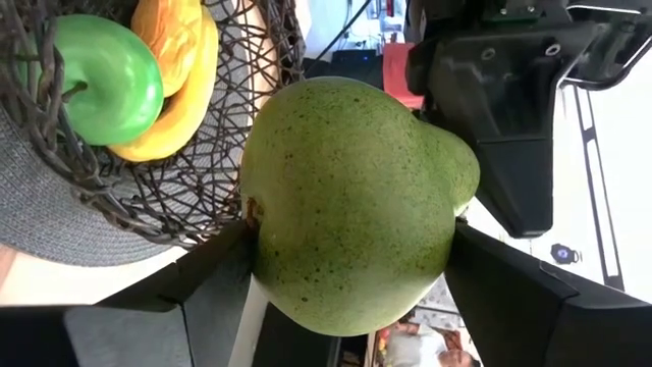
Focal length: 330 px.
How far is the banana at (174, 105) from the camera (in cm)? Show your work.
Physical span ≈ 14.0 cm
Endpoints: (136, 162), (217, 43)
Apparent span = √((217 - 136)² + (162 - 43)²) = 144 px
Depth = focal length · physical span / apparent span = 330 · 14.0 / 144 = 32.1 cm
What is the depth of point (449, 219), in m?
0.093
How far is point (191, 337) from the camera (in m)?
0.065
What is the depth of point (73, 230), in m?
0.266
